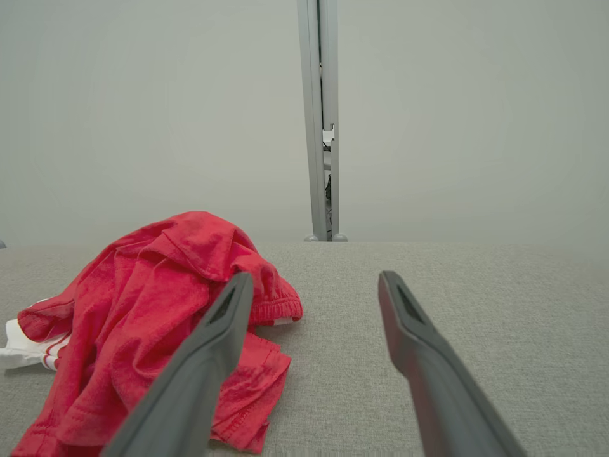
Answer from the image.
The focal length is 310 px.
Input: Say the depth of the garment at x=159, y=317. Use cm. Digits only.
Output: 19.0
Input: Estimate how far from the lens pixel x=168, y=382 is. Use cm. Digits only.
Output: 6.4
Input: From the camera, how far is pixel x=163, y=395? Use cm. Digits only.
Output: 6.1
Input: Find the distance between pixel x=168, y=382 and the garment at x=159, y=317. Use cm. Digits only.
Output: 14.2
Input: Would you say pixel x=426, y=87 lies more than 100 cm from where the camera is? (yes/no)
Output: no
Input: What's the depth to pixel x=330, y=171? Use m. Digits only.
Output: 0.736
